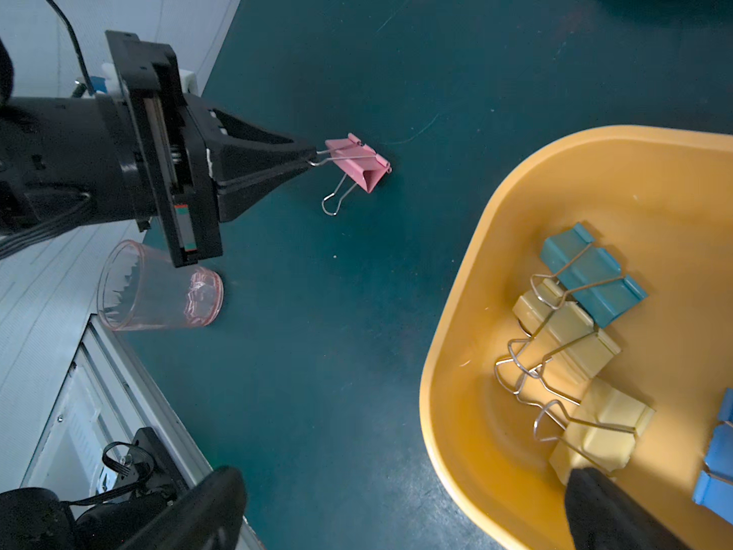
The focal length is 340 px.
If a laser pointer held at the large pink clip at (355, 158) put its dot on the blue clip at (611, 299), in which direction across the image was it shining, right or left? right
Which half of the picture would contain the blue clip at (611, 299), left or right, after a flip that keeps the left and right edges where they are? right
